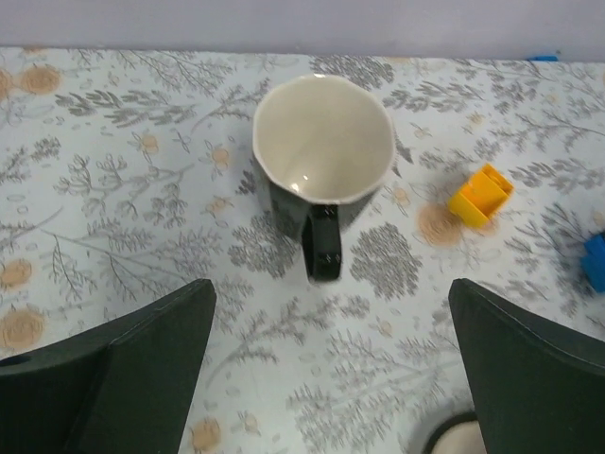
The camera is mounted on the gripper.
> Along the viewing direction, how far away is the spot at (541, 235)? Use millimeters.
344 millimeters
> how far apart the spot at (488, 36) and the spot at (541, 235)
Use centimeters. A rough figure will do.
21 centimeters
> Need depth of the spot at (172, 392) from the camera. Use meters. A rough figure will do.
0.11 meters
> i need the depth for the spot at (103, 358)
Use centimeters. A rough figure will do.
8 centimeters
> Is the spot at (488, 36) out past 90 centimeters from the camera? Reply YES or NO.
NO
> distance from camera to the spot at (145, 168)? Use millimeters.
335 millimeters
